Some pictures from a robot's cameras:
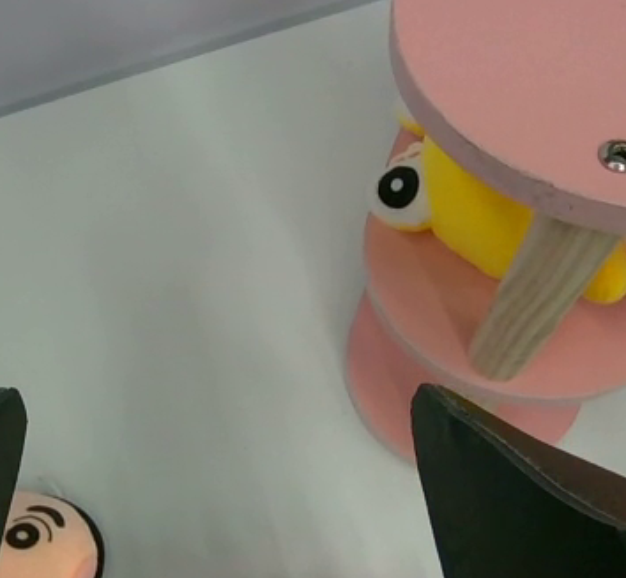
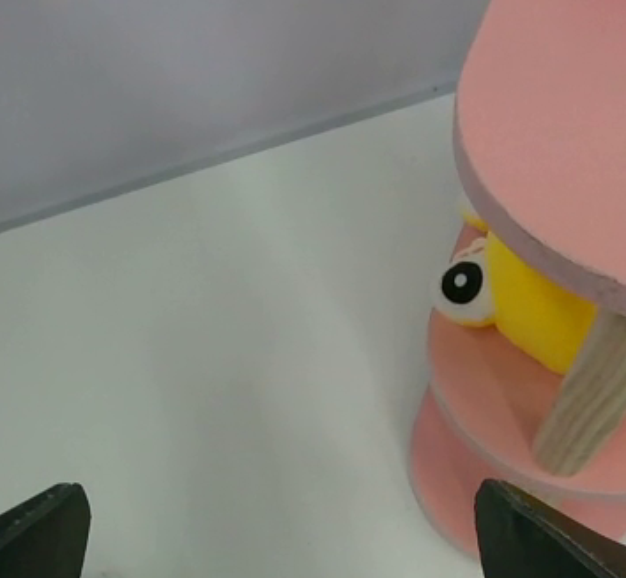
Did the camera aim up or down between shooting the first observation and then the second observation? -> Up.
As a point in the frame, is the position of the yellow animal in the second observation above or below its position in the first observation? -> Below.
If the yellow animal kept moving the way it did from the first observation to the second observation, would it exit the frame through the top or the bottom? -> The bottom.
